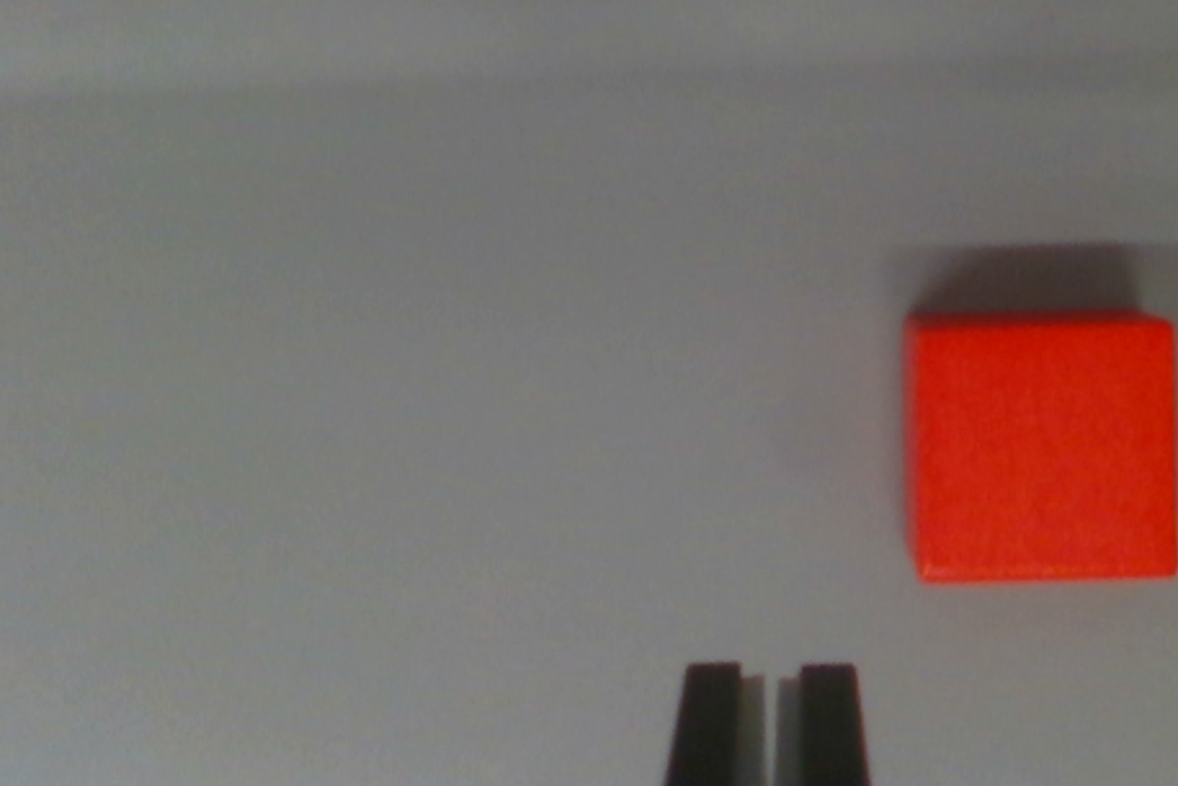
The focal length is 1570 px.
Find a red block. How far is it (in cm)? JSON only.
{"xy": [1042, 413], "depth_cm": 26.9}
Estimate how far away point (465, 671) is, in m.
0.286
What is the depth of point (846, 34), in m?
0.287
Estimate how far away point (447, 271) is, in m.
0.285
